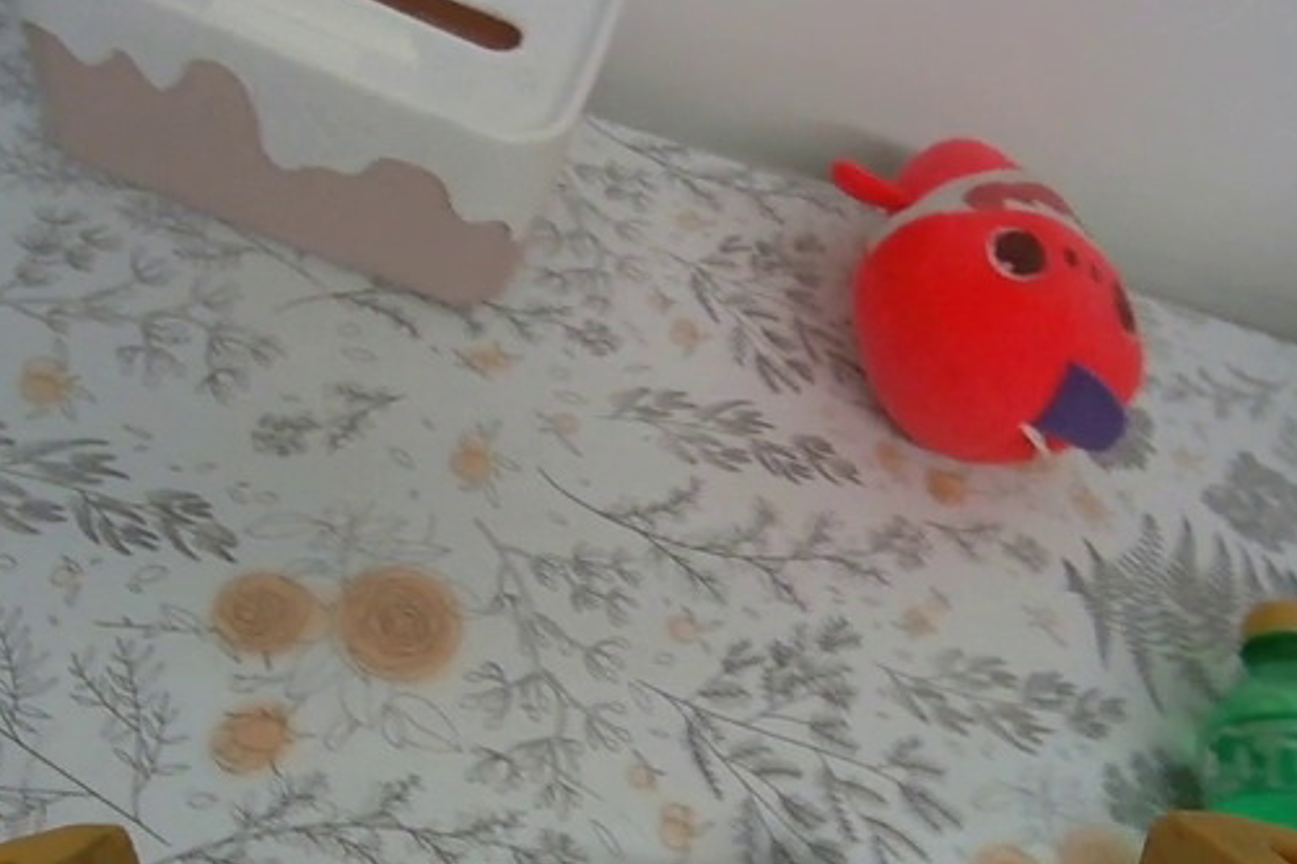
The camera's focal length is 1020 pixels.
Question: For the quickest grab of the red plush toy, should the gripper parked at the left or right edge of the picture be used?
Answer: Right

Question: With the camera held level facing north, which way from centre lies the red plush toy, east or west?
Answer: East

